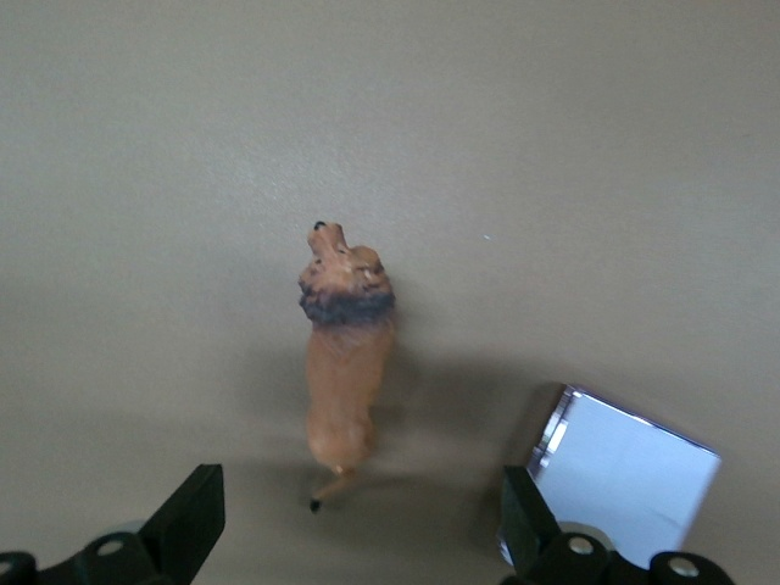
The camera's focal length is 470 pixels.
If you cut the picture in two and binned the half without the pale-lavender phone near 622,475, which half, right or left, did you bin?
left

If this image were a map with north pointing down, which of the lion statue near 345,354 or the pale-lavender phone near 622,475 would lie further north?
the pale-lavender phone

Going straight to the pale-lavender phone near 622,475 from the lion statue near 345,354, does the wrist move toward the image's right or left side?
right

